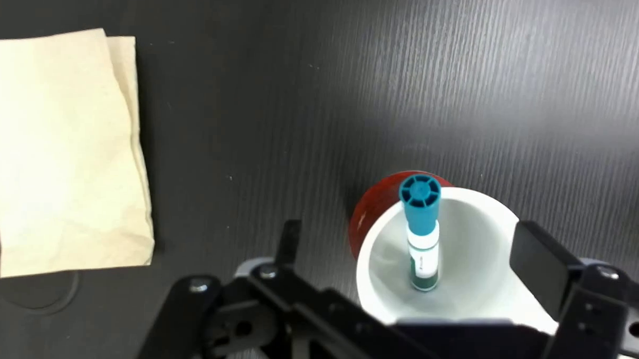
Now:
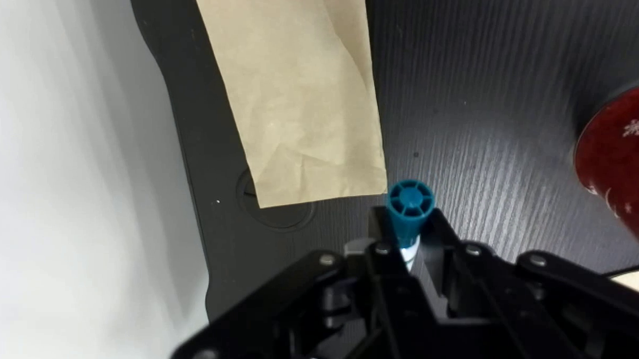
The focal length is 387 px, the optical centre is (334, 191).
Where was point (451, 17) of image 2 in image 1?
[213, 100]
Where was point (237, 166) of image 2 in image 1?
out of view
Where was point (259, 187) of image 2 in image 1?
[6, 253]
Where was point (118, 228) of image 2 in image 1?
out of view
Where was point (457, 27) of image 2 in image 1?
[219, 109]
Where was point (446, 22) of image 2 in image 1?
[209, 104]
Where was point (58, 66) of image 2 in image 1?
out of view
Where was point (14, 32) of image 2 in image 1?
out of view
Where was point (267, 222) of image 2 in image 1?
[18, 301]
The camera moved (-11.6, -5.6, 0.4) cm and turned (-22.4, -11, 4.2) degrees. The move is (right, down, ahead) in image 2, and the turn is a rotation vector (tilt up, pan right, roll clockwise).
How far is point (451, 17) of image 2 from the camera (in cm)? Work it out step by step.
Same point in image 1: (213, 100)
Lens distortion: small
With the camera's turn undone = (213, 100) rotated by (22.4, 11, -4.2) degrees = (264, -69)
Disparity in x = 264 - 451 = -187 px
Pixels from centre = 264 - 334 = -70 px
Depth = (focal length × move right - pixels from centre × move ahead) / disparity = (387 × (-11.6) - (-70) × 0.4) / (-187) = (-4489.2 - (-28)) / (-187) = -4461.2 / (-187) = 23.9 cm
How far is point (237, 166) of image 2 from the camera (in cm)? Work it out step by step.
Same point in image 1: out of view, so can't triangulate
Depth ≈ 31.9 cm
